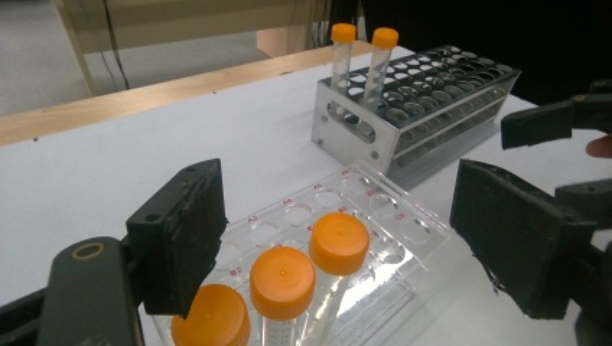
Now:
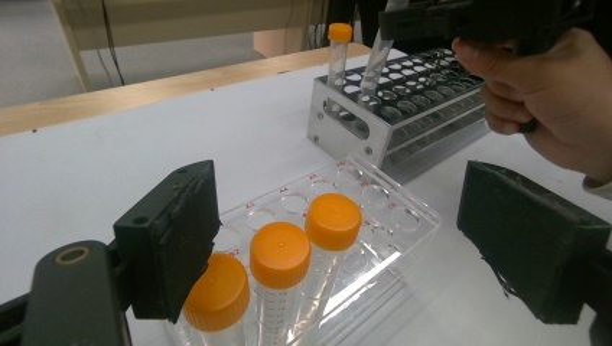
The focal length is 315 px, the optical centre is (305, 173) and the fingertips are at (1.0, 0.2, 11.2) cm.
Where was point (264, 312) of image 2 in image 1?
[267, 339]
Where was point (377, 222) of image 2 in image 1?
[385, 234]
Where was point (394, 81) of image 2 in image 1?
[400, 81]
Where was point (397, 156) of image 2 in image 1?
[404, 159]
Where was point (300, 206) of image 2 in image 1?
[305, 218]
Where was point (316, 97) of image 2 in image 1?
[320, 99]
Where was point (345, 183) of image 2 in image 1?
[351, 193]
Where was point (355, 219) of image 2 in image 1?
[362, 241]
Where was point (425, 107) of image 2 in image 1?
[432, 108]
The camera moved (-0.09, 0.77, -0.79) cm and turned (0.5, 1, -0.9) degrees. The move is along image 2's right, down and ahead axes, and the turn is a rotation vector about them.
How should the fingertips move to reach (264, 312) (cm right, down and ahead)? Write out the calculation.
Same point in image 1: (267, 339)
Lens distortion: small
Without the rotation = (267, 339) rotated by (-0.5, -1, 0.9) degrees = (259, 342)
Parallax in y = 342 - 312 = 30 px
Pixels from centre = 342 - 173 = 169 px
Depth = (focal length * move down - pixels from centre * move ahead) / parallax = (315 * 0.77 - 169 * (-0.79)) / 30 = (242.55 - (-133.51)) / 30 = 376.06 / 30 = 12.5 cm
Right of the camera = (x - centre x) * depth / focal length = (264 - 305) * 12.5 / 315 = -1.6 cm
Down from the camera = (y - centre y) * depth / focal length = (312 - 173) * 12.5 / 315 = 5.5 cm
Offset = (right, down, depth) - fingertips = (-1.6, 5.5, 12.5) - (1.0, 0.2, 11.2) = (-2.6, 5.3, 1.3) cm
If I closed now, would that point be between the fingertips? no
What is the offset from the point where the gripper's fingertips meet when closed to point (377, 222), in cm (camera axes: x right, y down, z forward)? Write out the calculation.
Same point in image 1: (385, 234)
Lens distortion: small
Without the rotation = (385, 234) rotated by (-0.5, -1, 0.9) degrees = (378, 238)
Parallax in y = 238 - 222 = 16 px
Pixels from centre = 238 - 173 = 65 px
Depth = (focal length * move down - pixels from centre * move ahead) / parallax = (315 * 0.77 - 65 * (-0.79)) / 16 = (242.55 - (-51.35)) / 16 = 293.9 / 16 = 18.4 cm
Right of the camera = (x - centre x) * depth / focal length = (377 - 305) * 18.4 / 315 = 4.2 cm
Down from the camera = (y - centre y) * depth / focal length = (222 - 173) * 18.4 / 315 = 2.9 cm
Offset = (right, down, depth) - fingertips = (4.2, 2.9, 18.4) - (1.0, 0.2, 11.2) = (3.2, 2.7, 7.2) cm
If I closed now, would that point be between the fingertips? no
